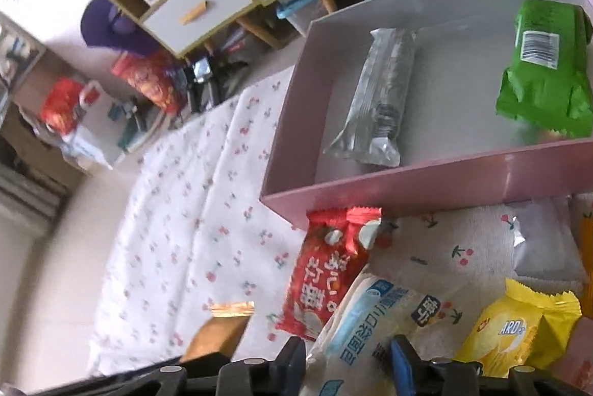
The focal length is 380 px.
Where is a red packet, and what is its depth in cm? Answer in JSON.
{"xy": [325, 278], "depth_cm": 20.4}
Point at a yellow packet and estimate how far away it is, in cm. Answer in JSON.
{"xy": [515, 329], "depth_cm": 13.1}
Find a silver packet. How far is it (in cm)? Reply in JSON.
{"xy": [382, 100], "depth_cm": 23.2}
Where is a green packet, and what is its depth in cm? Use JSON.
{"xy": [545, 69], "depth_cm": 16.2}
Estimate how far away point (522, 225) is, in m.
0.167
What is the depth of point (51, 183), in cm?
182.0
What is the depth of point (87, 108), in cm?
129.0
